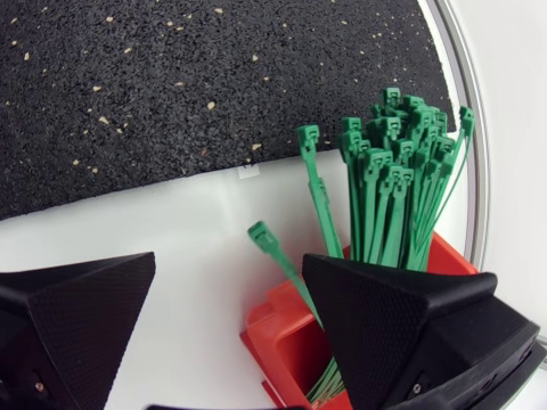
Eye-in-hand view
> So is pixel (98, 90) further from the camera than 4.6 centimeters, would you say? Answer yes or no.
yes
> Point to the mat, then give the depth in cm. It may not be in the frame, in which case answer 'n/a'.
(163, 92), 13.0 centimeters
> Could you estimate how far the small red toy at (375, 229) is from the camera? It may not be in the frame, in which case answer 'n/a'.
n/a
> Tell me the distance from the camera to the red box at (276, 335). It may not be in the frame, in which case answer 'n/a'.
About 11.5 centimeters from the camera.
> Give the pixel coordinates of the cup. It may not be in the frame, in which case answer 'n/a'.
n/a
